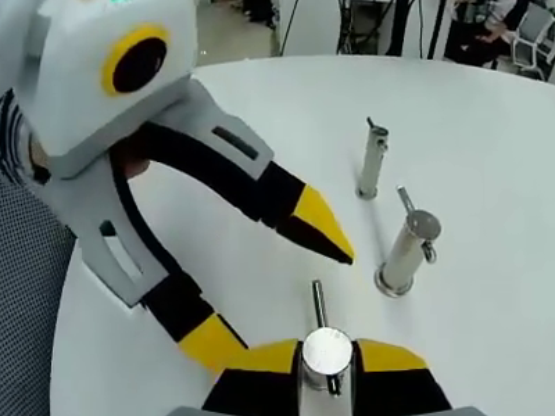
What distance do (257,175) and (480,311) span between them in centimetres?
17.3

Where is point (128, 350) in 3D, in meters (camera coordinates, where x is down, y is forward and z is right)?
(0.094, 0.164, -0.103)

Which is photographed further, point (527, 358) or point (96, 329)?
point (96, 329)

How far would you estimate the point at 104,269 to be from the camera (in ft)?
0.32

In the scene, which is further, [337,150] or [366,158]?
[337,150]

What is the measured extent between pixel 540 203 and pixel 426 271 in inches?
6.77

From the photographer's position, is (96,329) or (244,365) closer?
(244,365)

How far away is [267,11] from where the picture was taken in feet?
9.53

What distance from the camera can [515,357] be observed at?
13.0cm

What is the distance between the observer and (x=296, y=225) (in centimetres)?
14.2

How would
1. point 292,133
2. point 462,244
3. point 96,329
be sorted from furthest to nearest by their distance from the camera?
point 292,133 → point 462,244 → point 96,329

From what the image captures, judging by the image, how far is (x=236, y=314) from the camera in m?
0.18

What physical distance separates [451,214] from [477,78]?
14.28 inches

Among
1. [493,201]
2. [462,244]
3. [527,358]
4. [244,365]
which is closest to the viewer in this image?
[244,365]

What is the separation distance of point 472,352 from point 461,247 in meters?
0.08

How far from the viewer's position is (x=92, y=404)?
13.6cm

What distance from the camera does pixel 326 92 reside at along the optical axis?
0.35 meters

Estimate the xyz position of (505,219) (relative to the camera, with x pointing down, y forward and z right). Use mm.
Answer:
(10, 204, 202)

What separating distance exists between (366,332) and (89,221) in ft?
0.53

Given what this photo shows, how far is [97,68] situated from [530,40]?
2821 millimetres

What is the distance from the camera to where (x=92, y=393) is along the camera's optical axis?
0.465 feet

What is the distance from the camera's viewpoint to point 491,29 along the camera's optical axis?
4.709ft

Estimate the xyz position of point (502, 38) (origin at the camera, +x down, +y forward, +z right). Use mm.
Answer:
(-1318, 1447, 1651)
